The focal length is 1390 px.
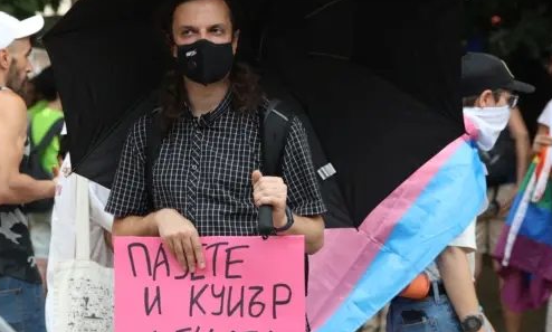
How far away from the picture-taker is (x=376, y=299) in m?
4.88

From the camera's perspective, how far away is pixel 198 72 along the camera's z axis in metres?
4.20

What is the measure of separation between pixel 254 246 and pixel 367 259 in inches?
38.2

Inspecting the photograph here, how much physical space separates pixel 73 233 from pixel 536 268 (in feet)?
13.2

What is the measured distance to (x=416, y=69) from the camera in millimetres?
4472

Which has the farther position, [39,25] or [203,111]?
[39,25]

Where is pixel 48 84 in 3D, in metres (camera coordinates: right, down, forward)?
(-1.52, -0.55, 9.34)

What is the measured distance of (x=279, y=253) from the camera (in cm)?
410

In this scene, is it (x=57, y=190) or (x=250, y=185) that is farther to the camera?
(x=57, y=190)

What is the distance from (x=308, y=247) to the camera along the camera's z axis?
4.25 meters

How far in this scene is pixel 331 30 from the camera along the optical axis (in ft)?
15.1

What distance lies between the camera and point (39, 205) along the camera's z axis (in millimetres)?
7109

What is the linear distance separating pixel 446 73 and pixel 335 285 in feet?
3.32

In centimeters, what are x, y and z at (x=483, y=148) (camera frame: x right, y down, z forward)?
(79, -7, 532)

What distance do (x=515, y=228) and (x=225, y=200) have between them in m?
4.39

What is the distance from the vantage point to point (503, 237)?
843 cm

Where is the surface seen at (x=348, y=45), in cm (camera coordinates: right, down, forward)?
(24, -40, 459)

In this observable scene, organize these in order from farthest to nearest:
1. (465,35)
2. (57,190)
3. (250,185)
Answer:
(465,35)
(57,190)
(250,185)

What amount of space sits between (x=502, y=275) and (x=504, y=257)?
1.14 ft

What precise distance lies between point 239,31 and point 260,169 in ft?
1.74

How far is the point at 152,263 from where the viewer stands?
164 inches

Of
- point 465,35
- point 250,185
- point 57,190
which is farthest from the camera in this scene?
point 465,35

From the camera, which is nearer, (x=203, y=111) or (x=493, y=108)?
(x=203, y=111)
